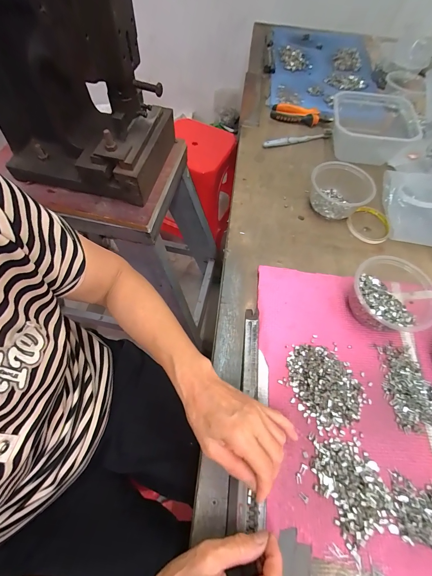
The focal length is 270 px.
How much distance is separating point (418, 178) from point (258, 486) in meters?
0.625

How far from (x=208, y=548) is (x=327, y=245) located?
45.6cm

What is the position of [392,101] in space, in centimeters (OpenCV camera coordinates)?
(40.1, -42.5, 60.9)

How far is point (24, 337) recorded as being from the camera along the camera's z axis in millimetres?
245

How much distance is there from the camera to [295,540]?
28.6 centimetres

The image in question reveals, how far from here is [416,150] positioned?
23.85 inches

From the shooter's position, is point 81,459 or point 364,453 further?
point 81,459

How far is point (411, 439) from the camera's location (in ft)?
1.107

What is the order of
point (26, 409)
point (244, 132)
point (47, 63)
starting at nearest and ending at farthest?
1. point (26, 409)
2. point (47, 63)
3. point (244, 132)

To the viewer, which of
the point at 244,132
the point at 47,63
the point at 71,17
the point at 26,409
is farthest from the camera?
the point at 244,132

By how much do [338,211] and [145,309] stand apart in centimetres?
40.7

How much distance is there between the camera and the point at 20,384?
242mm

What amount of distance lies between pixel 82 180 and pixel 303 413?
1.858 ft

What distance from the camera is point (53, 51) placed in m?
0.387

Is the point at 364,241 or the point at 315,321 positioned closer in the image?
the point at 315,321

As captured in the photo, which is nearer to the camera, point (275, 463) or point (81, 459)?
point (275, 463)

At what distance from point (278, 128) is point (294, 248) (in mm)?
352

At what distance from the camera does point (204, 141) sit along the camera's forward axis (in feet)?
3.356

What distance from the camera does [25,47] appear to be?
0.397 metres

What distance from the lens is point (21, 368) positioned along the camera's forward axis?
0.245 meters

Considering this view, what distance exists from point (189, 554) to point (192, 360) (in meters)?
0.179

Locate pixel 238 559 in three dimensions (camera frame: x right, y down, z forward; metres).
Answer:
(0.021, 0.251, 0.248)

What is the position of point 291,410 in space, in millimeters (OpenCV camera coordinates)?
(99, 160, 348)
